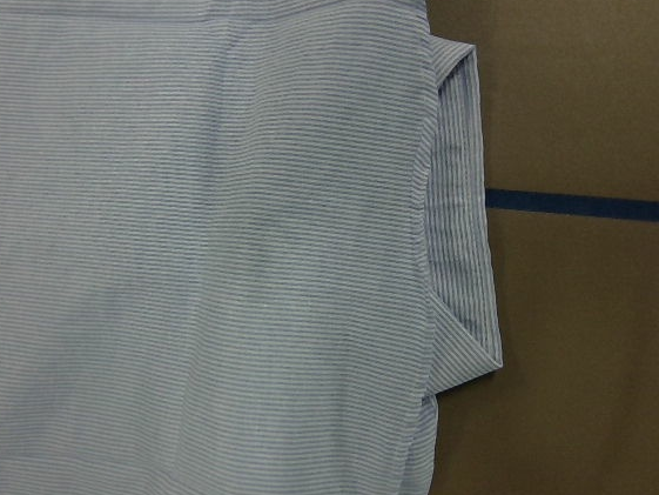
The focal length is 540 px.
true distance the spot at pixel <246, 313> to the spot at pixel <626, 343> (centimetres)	19
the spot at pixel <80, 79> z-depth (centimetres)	33
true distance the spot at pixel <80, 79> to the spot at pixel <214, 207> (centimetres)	12
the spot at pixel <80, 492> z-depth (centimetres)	32
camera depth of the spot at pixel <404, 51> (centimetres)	27
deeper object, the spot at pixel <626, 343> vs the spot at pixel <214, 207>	spot at pixel <214, 207>
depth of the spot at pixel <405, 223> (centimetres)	28
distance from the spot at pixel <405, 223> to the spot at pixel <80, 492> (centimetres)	24
